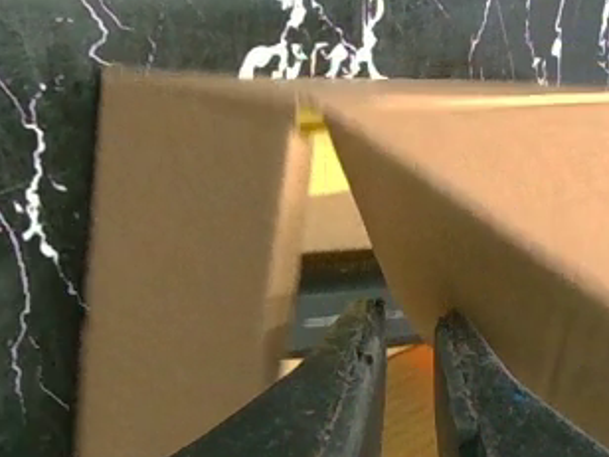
Length of the straight line joining point <388, 175> and point <0, 192>? (in inches)
2.7 inches.

i need the depth for point <24, 305>
(in inches)
6.7 inches.

What's the camera depth reading for point <107, 317>? (in inches)
6.9 inches.

Distance from point <570, 22> to point <107, 317>? (in inches)
8.2 inches.

Where along the depth axis is point <570, 22>, counting from the camera? (in inches)
11.9 inches.

From where this photo was taken, how far away is point <388, 175>? (in inches)
5.8 inches.

Is the separation between point <0, 192> and the camera under 5 inches? Write 1 for yes and 0 for no.
0

